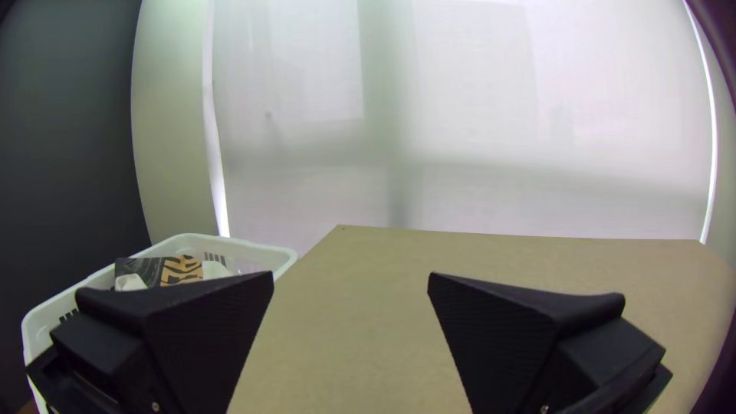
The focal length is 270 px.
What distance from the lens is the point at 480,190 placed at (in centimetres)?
56.6

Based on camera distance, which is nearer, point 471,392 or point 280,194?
point 471,392

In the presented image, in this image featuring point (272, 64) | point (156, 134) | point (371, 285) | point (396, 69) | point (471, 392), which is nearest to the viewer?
point (471, 392)

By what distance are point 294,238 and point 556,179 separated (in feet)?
2.357

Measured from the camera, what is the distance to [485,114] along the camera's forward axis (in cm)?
50.9

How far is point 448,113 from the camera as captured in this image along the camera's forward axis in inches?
21.13

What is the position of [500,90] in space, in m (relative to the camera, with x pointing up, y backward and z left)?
(0.272, -0.479, -0.339)

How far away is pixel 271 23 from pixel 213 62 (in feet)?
0.753

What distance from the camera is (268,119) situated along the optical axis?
65.0 cm

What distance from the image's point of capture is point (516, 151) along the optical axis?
51.0 centimetres

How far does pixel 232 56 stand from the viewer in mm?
620

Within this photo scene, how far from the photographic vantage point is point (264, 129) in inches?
26.09

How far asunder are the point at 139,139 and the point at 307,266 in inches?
38.68

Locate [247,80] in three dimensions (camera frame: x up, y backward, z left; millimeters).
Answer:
(367, -632, 284)

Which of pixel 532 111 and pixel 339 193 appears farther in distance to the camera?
pixel 339 193

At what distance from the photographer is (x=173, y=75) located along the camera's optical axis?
682 millimetres

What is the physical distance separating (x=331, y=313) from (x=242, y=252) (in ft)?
1.077

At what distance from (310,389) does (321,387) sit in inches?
0.42

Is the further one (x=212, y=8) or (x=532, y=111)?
(x=212, y=8)

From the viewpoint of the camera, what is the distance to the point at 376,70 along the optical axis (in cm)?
54.7

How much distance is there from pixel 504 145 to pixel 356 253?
41.0 centimetres

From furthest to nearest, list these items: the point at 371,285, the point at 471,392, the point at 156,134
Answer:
the point at 156,134 > the point at 371,285 > the point at 471,392

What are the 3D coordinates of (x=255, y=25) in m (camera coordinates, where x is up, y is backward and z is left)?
(0.522, -0.573, 0.263)
